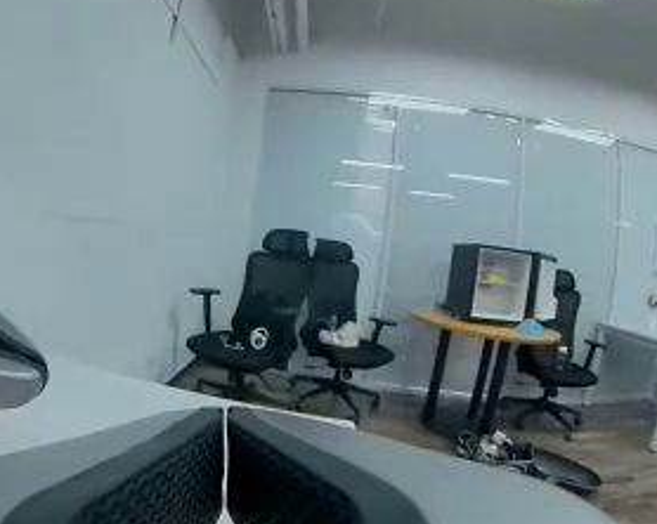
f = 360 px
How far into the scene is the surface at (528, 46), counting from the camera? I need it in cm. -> From where the picture was taken, the surface at (528, 46) is about 276.6cm away.
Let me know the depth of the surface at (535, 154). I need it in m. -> Looking through the camera, the surface at (535, 154) is about 2.837m away.
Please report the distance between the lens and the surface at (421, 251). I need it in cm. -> The surface at (421, 251) is at a depth of 283.6cm.
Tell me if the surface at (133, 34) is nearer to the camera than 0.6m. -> No
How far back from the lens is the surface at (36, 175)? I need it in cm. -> The distance between the lens and the surface at (36, 175) is 76.4cm.
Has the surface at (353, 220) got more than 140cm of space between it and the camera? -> Yes
